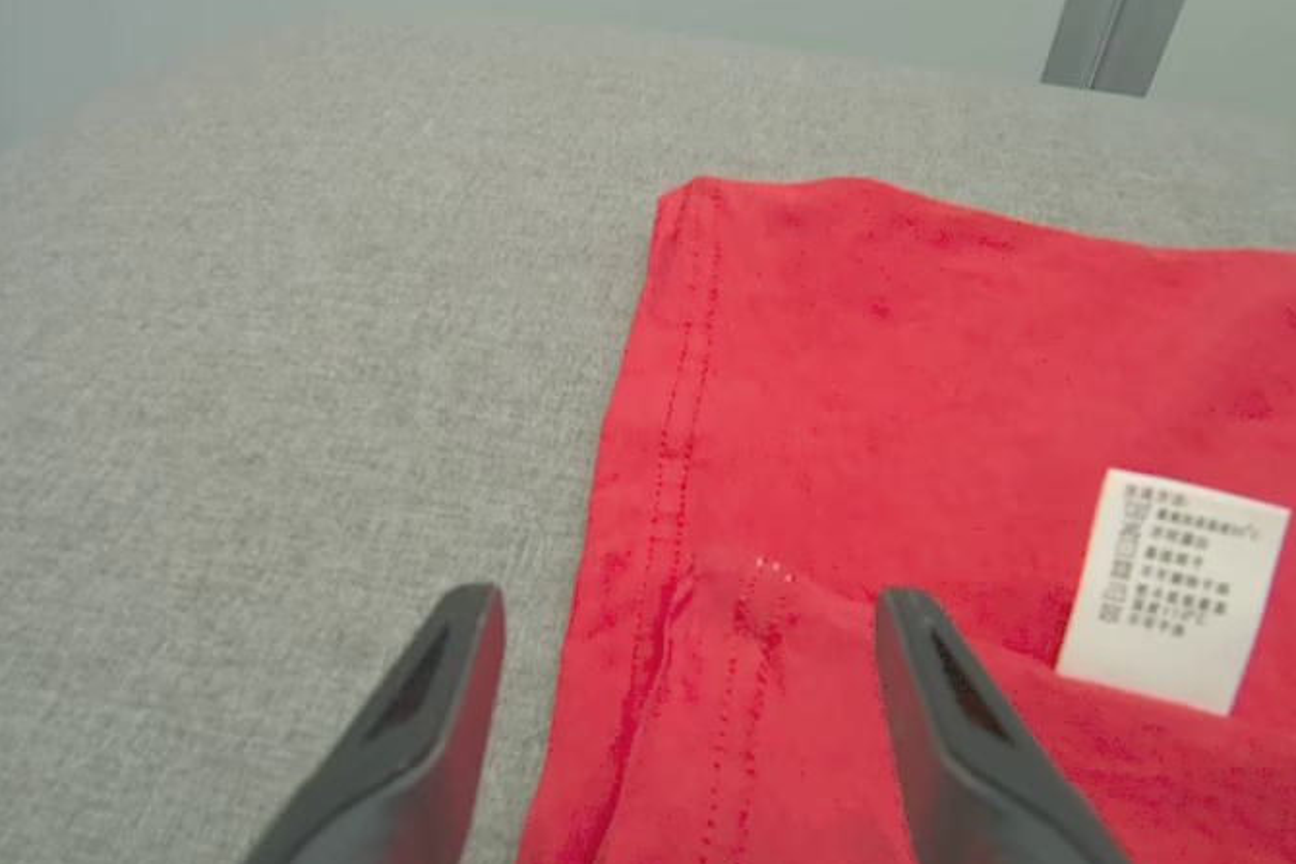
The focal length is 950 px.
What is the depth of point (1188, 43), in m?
0.614
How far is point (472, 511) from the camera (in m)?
0.179
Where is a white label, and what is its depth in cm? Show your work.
Position in the image: (1180, 555)
Opposite edges: (1146, 692), (1199, 486)
Apparent span = sqrt((1199 - 1146)^2 + (692 - 486)^2) = 213 px
True span ≈ 3.2 cm
Distance = focal length * true span / apparent span = 950 * 3.2 / 213 = 14.3 cm
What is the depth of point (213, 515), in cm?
17.7
